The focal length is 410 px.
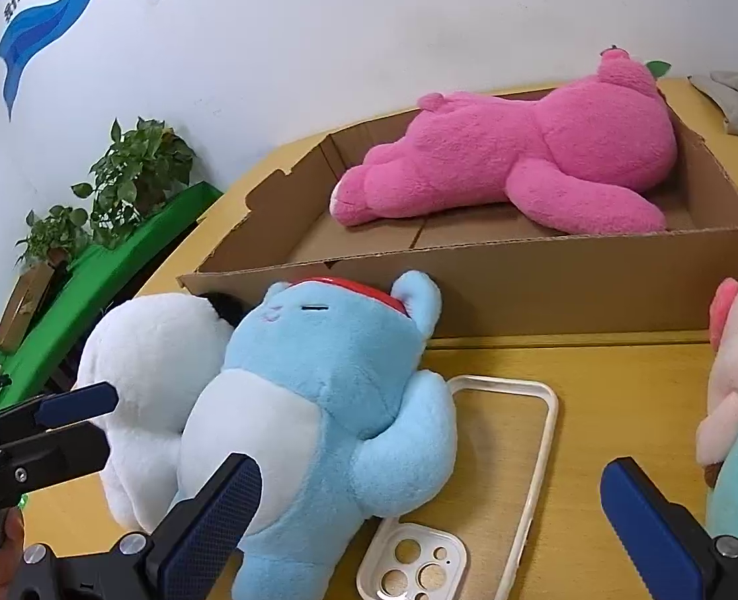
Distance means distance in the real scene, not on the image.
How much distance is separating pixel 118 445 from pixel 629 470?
31.0 cm

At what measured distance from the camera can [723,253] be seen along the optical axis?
6.07 inches

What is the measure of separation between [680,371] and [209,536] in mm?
250

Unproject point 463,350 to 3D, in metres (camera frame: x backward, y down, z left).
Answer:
(-0.276, 0.035, -0.065)

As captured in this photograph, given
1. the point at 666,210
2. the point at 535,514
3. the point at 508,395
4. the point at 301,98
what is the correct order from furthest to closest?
the point at 301,98, the point at 666,210, the point at 508,395, the point at 535,514

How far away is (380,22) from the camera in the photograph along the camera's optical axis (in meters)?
0.805

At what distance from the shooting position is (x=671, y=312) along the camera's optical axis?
19.5 cm

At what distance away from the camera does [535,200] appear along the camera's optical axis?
30.7 centimetres

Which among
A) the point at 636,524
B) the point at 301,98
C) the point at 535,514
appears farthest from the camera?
the point at 301,98

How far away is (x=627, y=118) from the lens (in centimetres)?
26.1

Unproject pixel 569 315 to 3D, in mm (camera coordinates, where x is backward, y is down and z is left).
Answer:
(-230, 8, -123)

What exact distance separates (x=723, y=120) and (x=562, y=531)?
657 millimetres

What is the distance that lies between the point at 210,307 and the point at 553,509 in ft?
0.917

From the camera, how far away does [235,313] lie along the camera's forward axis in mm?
343

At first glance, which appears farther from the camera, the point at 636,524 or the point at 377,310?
the point at 377,310

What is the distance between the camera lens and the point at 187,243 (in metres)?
0.768

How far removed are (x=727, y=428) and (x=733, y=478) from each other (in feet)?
0.086

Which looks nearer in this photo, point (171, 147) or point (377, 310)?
point (377, 310)

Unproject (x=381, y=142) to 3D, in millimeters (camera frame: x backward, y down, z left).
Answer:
(-553, -225, -12)

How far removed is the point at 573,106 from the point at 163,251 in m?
1.224

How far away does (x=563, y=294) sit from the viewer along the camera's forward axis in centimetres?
22.1

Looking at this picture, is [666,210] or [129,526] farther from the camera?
[666,210]

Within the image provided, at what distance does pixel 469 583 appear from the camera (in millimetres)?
157
